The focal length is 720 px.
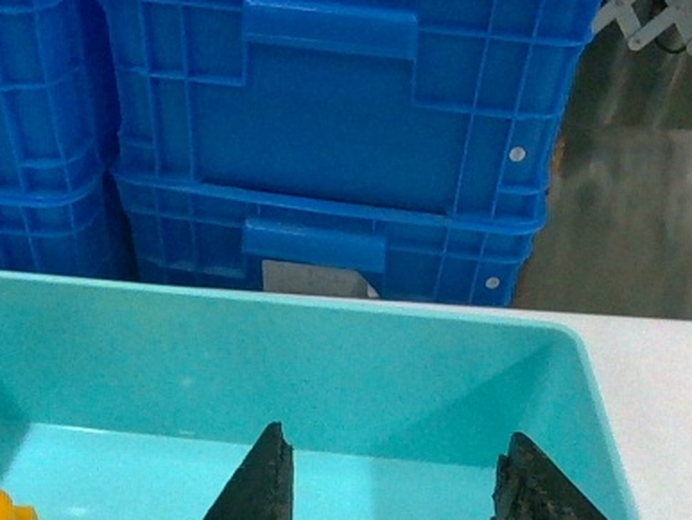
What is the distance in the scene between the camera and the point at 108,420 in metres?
0.386

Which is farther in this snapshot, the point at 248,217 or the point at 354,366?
the point at 248,217

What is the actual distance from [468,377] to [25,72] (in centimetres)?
32.7

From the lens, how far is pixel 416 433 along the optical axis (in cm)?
37.6

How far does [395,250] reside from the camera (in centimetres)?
52.6

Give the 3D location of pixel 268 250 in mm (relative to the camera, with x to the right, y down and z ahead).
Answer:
(-58, -7, 525)

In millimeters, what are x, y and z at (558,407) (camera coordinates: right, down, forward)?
(99, 70, 335)

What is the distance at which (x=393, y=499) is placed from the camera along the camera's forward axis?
0.367 metres

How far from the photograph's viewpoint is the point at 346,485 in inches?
14.66

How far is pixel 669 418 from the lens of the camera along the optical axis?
0.435 m

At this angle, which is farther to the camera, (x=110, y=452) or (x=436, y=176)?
(x=436, y=176)

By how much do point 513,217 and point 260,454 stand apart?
444 millimetres

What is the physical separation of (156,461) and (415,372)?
0.479 feet

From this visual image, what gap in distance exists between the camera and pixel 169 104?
1.598ft

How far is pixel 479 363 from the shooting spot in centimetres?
35.0

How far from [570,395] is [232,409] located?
171 millimetres

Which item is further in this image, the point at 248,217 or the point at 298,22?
the point at 248,217

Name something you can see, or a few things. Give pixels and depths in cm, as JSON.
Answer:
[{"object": "pale turquoise blue box", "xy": [280, 361], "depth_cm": 35.7}]
